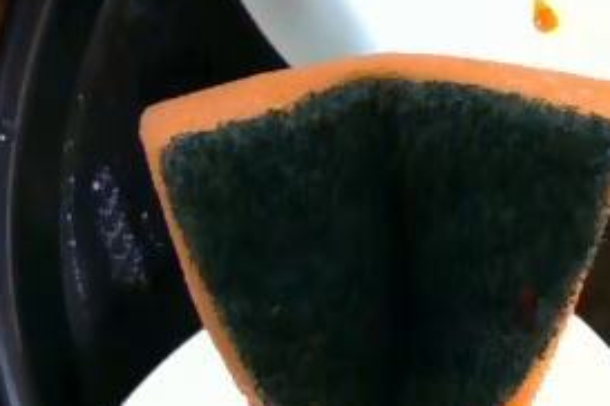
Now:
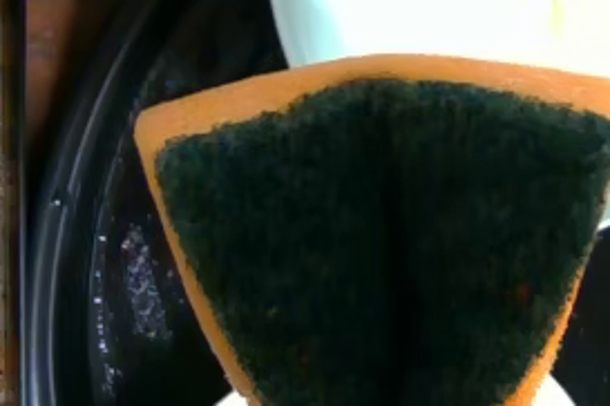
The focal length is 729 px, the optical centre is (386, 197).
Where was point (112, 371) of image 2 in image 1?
[87, 313]
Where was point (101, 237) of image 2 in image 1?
[69, 179]
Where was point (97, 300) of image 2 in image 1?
[70, 243]
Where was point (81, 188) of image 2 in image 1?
[27, 120]
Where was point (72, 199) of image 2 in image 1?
[19, 134]
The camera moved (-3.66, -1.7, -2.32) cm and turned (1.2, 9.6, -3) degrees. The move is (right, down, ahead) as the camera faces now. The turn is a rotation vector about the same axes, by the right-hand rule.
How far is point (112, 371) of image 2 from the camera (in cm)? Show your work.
Same point in image 1: (87, 313)
Lens distortion: small
With the camera's turn undone = (87, 313) rotated by (-1.2, -9.6, 3) degrees = (-76, 319)
Disparity in x = -76 - 112 = -188 px
Pixels from centre = -76 - 386 = -462 px
Depth = (focal length * move right - pixels from centre * move ahead) / disparity = (729 * (-3.66) - (-462) * (-2.32)) / (-188) = (-2668.14 - 1071.84) / (-188) = -3739.98 / (-188) = 19.9 cm
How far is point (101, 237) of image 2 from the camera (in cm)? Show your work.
Same point in image 1: (69, 179)
Lens distortion: small
With the camera's turn undone = (69, 179) rotated by (-1.2, -9.6, 3) degrees = (-88, 172)
Disparity in x = -88 - 101 = -189 px
Pixels from centre = -88 - 386 = -474 px
Depth = (focal length * move right - pixels from centre * move ahead) / disparity = (729 * (-3.66) - (-474) * (-2.32)) / (-189) = (-2668.14 - 1099.68) / (-189) = -3767.82 / (-189) = 19.9 cm
